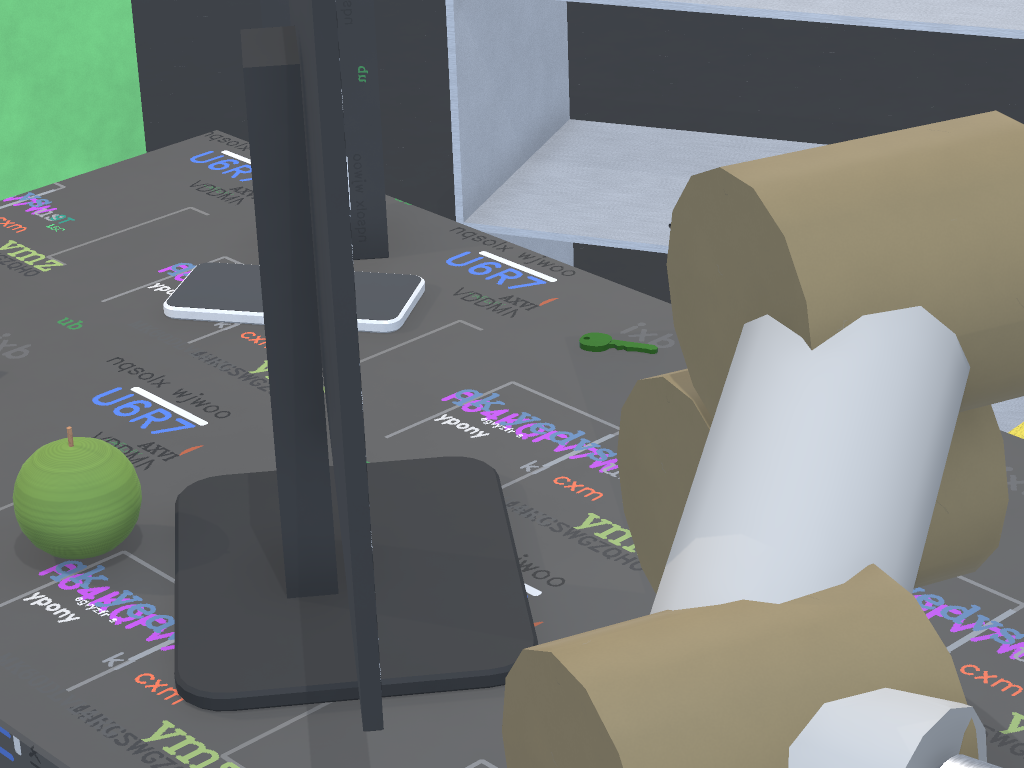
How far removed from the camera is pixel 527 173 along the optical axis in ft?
9.152

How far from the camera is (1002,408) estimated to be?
281.0 centimetres

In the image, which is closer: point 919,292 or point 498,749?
point 919,292

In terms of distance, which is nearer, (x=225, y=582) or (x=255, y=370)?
(x=225, y=582)

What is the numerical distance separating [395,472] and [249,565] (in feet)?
0.384

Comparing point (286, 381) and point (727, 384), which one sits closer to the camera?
point (727, 384)

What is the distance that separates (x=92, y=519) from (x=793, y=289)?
1.653ft

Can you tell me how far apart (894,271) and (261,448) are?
0.588 meters

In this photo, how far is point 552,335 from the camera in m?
1.556

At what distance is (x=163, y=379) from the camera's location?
1.520 meters

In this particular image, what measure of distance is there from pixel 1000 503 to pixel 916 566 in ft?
0.509

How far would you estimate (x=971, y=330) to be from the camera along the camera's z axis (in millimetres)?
935

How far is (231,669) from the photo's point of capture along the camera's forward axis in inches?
47.72

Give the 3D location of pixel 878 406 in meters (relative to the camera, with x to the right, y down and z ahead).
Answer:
(0.126, 0.008, 0.897)

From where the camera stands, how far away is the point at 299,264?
1.195m

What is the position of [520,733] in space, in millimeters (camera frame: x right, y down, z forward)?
(3, 116, 866)

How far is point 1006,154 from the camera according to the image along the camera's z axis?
3.134 ft
